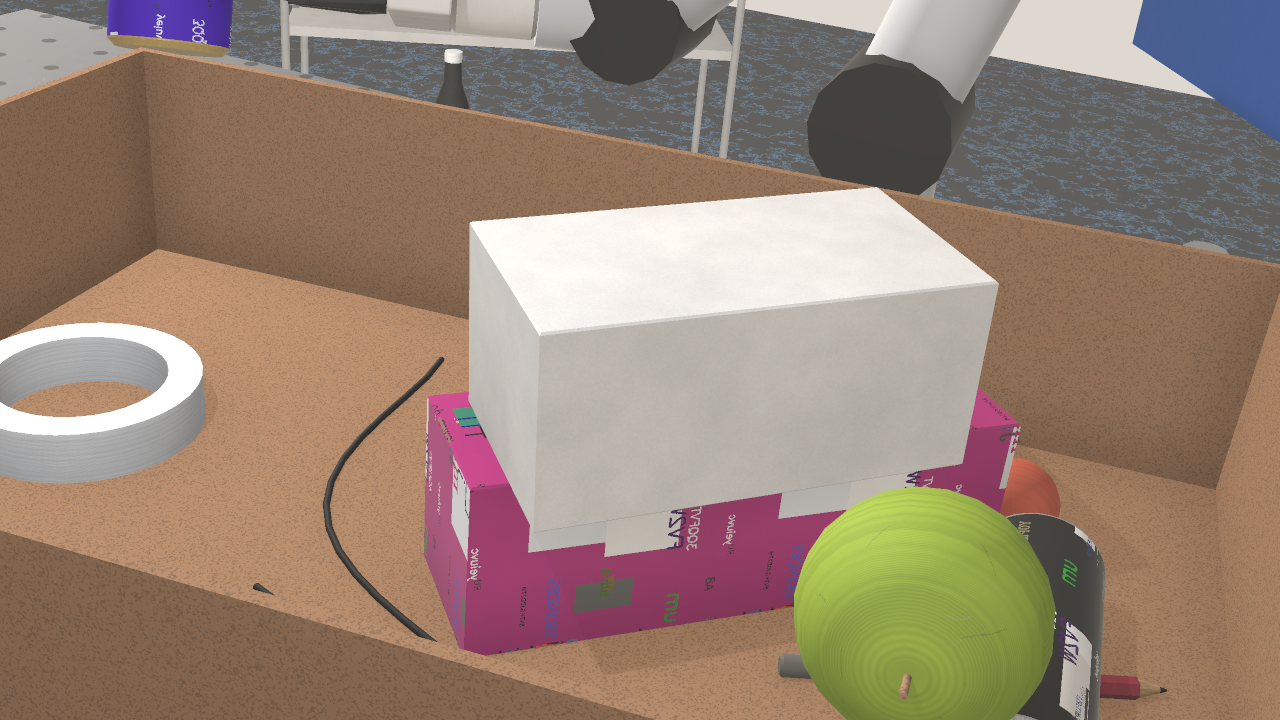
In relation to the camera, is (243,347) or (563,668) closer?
(563,668)

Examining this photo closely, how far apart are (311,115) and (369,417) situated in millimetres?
182

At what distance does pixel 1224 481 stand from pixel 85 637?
0.513m

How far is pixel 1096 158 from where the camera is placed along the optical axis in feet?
13.002

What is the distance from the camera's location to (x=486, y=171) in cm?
74.4

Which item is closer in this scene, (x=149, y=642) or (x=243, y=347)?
(x=149, y=642)

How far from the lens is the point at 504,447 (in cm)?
50.4

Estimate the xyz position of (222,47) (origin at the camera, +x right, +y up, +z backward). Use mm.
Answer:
(-261, 196, -896)

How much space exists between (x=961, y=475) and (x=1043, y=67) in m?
4.501

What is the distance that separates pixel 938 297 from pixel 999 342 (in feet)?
0.715

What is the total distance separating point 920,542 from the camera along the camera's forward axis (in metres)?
0.419

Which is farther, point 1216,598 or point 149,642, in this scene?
point 1216,598

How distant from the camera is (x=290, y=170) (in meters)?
0.781

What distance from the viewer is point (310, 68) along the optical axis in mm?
4058

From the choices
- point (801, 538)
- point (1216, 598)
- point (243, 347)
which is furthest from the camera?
point (243, 347)

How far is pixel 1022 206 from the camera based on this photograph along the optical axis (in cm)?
356.7

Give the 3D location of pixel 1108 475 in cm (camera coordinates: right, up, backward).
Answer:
(22.8, -5.6, -69.7)

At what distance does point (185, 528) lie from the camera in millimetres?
591

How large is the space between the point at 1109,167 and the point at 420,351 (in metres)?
3.489

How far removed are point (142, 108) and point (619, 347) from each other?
0.447m

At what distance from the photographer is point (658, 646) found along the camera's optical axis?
551mm

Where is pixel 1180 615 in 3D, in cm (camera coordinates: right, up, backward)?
(22.6, -10.7, -59.9)

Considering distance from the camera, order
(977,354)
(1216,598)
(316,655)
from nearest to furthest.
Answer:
1. (316,655)
2. (977,354)
3. (1216,598)
